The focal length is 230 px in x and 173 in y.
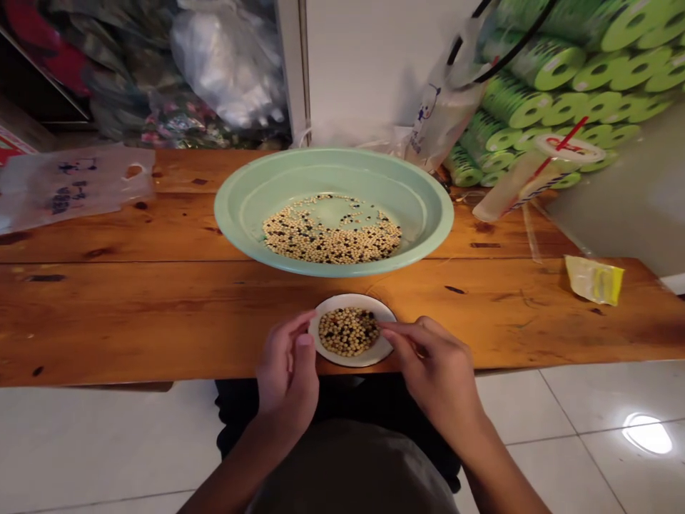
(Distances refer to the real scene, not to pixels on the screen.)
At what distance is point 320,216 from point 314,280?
0.573 feet

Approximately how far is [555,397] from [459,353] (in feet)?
2.83

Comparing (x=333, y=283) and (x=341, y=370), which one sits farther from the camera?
(x=333, y=283)

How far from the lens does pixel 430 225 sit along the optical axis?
14.18 inches

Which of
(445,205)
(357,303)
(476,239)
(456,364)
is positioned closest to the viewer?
(456,364)

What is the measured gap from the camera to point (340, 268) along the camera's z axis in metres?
0.27

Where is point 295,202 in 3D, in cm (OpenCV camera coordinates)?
(-9.7, -14.8, 46.3)

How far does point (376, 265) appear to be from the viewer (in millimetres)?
271

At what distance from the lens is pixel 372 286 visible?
362 millimetres

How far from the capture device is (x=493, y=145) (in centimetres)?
43.7

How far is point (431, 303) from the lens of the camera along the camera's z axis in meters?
0.36

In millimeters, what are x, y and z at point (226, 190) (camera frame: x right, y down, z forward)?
(-171, -129, 326)

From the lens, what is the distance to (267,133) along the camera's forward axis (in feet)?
3.05

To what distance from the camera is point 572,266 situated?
0.42 metres

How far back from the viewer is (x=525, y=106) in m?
0.36

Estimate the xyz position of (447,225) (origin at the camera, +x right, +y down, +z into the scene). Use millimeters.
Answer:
(144, -57, 319)

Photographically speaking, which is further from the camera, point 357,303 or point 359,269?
point 357,303

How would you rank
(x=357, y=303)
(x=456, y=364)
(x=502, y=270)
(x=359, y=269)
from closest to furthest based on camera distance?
(x=456, y=364) < (x=359, y=269) < (x=357, y=303) < (x=502, y=270)

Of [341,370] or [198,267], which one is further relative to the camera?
[198,267]

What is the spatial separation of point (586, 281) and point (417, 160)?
0.44 metres

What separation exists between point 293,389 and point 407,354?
10.7 cm

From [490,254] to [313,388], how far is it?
41.3 centimetres

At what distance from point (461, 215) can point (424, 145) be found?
212mm
